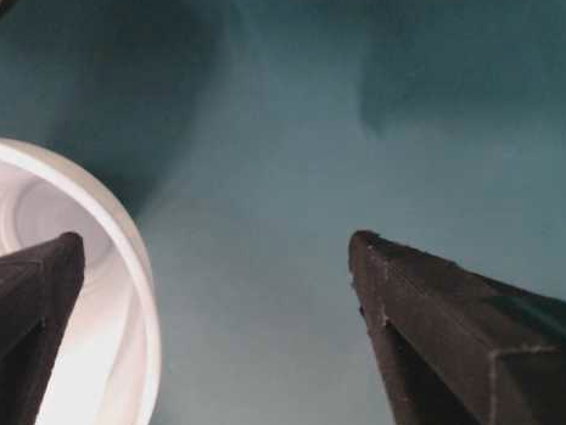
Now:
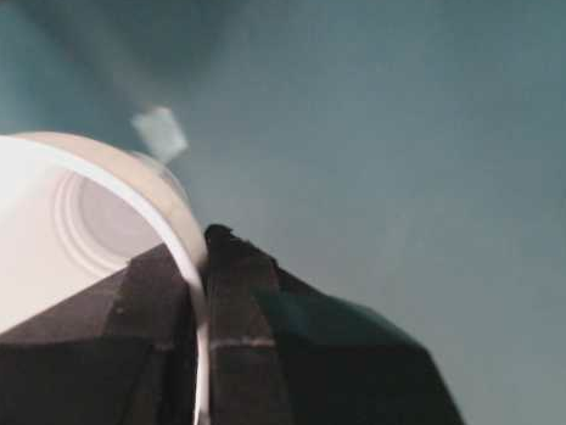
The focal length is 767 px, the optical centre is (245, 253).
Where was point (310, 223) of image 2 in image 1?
[269, 351]
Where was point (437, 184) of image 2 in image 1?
hidden
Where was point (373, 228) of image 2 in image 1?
[344, 355]
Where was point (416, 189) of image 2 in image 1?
hidden
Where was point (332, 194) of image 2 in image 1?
[294, 316]
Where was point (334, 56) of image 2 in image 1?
[286, 153]
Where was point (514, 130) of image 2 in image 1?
[508, 236]
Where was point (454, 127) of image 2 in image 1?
[436, 233]
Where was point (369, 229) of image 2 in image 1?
[340, 357]
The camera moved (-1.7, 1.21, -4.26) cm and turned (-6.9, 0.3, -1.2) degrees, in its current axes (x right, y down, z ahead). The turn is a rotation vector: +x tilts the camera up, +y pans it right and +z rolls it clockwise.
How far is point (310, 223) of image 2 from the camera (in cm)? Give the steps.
Same point in image 1: (269, 351)
Lens distortion: small
Without the rotation = (269, 351) rotated by (6.9, -0.3, 1.2) degrees = (264, 259)
Shift in x = 264 - 310 = -46 px
Pixels from centre = 264 - 245 = 19 px
Depth = (focal length × move right - pixels from centre × move ahead) / shift = (767 × (-1.7) - 19 × (-4.26)) / (-46) = (-1303.9 - (-80.94)) / (-46) = -1222.96 / (-46) = 26.6 cm
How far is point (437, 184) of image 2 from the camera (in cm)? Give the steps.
Same point in image 1: hidden, so can't triangulate
Depth by eye ≈ 25.0 cm
